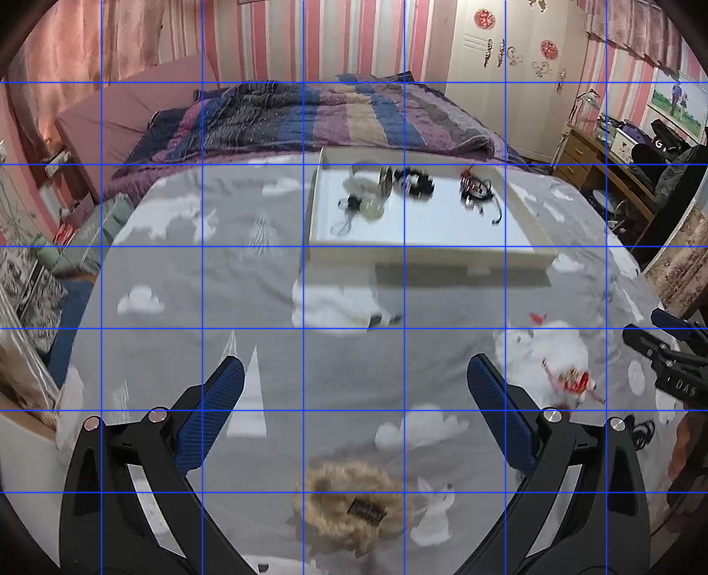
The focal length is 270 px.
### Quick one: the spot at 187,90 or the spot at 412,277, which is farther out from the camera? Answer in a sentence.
That would be the spot at 187,90.

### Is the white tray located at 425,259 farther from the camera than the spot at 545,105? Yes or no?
No

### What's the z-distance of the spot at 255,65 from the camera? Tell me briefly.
Roughly 196.5 cm from the viewpoint.

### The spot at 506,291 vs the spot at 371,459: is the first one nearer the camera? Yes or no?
No

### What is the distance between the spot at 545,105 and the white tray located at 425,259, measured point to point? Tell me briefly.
Looks like 299.8 cm.

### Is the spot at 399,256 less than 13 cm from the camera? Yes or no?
No

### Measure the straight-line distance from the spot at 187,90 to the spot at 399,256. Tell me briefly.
Just about 244.1 cm.

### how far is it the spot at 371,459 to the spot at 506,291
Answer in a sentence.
It comes to 23.9 cm.

